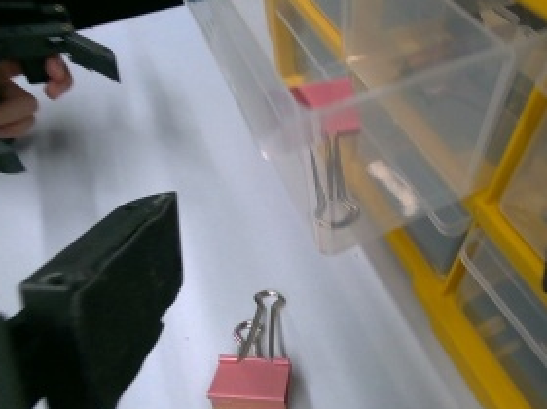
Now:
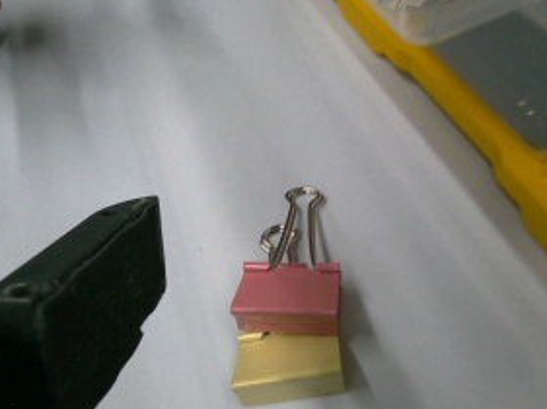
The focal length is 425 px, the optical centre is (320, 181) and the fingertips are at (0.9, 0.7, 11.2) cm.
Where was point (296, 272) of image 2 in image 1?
[258, 365]
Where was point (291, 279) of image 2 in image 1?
[253, 371]
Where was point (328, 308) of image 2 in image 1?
[279, 396]
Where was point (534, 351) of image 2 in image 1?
out of view
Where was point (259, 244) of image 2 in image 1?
[232, 337]
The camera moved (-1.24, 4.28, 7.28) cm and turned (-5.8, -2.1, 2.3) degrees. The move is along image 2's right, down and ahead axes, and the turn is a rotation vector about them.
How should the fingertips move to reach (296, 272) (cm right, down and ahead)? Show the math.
Same point in image 1: (258, 365)
Lens distortion: small
With the camera's turn undone = (258, 365) rotated by (5.8, 2.1, -2.3) degrees = (282, 317)
Parallax in y = 317 - 272 = 45 px
Pixels from centre = 317 - 181 = 136 px
Depth = (focal length × move down - pixels from centre × move ahead) / parallax = (425 × 4.28 - 136 × 7.28) / 45 = (1819 - 990.08) / 45 = 828.92 / 45 = 18.4 cm
Right of the camera = (x - centre x) × depth / focal length = (296 - 320) × 18.4 / 425 = -1.0 cm
Down from the camera = (y - centre y) × depth / focal length = (272 - 181) × 18.4 / 425 = 3.9 cm
From the fingertips = (right, down, depth) - fingertips = (-1.0, 3.9, 18.4) - (0.9, 0.7, 11.2) = (-1.9, 3.2, 7.2) cm
Between the fingers? no
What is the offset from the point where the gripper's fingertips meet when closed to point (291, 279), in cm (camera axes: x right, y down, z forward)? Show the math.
Same point in image 1: (253, 371)
Lens distortion: small
With the camera's turn undone = (253, 371) rotated by (5.8, 2.1, -2.3) degrees = (278, 323)
Parallax in y = 323 - 279 = 44 px
Pixels from centre = 323 - 181 = 142 px
Depth = (focal length × move down - pixels from centre × move ahead) / parallax = (425 × 4.28 - 142 × 7.28) / 44 = (1819 - 1033.76) / 44 = 785.24 / 44 = 17.8 cm
Right of the camera = (x - centre x) × depth / focal length = (291 - 320) × 17.8 / 425 = -1.2 cm
Down from the camera = (y - centre y) × depth / focal length = (279 - 181) × 17.8 / 425 = 4.1 cm
From the fingertips = (right, down, depth) - fingertips = (-1.2, 4.1, 17.8) - (0.9, 0.7, 11.2) = (-2.1, 3.4, 6.6) cm
Between the fingers? no
